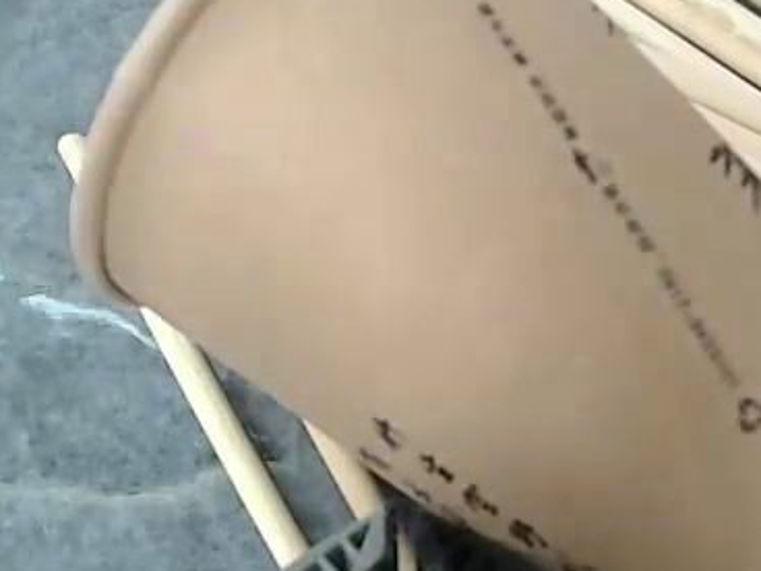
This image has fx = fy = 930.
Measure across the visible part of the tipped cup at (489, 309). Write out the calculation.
Real span ≈ 5.8 cm
Edge pixels: (379, 474), (653, 67)
Span in the image = √((653 − 379)² + (474 − 67)²) = 491 px
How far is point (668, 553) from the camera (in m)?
0.10
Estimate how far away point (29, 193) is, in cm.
17.0
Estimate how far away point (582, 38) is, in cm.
10.2
